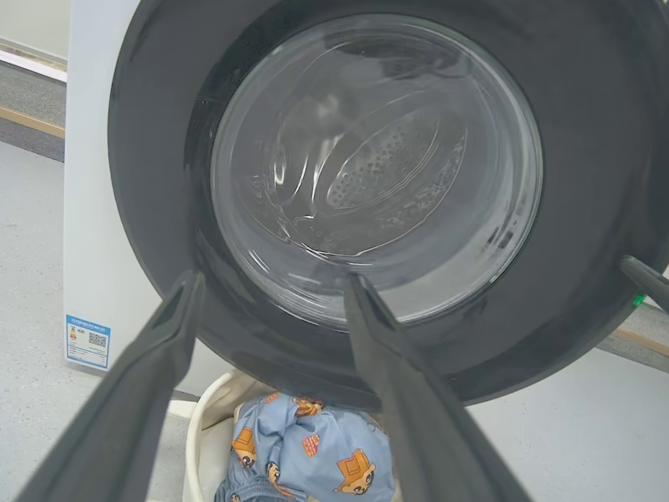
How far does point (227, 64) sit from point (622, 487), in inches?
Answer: 48.5 inches.
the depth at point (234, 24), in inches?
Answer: 10.6 inches.
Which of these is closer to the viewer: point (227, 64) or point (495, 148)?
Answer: Point (227, 64).
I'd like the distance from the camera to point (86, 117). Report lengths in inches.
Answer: 11.9 inches.
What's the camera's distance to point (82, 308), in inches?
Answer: 18.3 inches.
